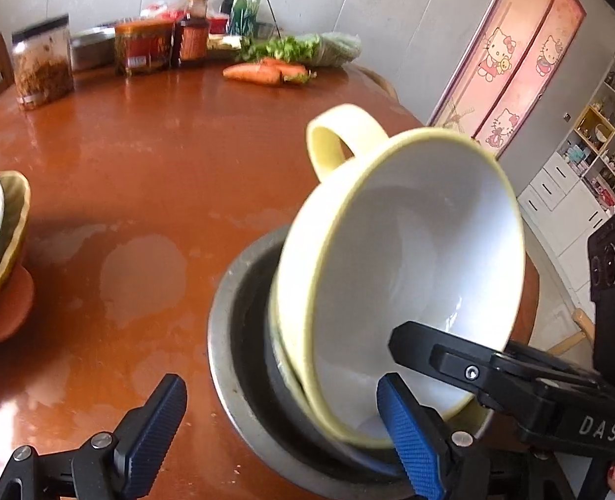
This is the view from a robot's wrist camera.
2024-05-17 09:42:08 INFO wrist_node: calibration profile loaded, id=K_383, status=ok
Question: In terms of distance from the camera, does the yellow bowl located at (401, 268) exceed the table located at (139, 174)?
Answer: no

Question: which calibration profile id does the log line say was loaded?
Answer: K_383

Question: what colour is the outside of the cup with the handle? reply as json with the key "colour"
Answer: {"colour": "yellow"}

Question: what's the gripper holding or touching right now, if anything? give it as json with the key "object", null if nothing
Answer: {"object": "cup"}

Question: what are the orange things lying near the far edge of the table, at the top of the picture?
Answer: carrots

Question: Which one is more in the foreground, the steel bowl located at (238, 372) or the point at (127, 160)? Reply in plain English.
Answer: Depth-wise, of the steel bowl located at (238, 372) and the point at (127, 160), the nearer is the steel bowl located at (238, 372).

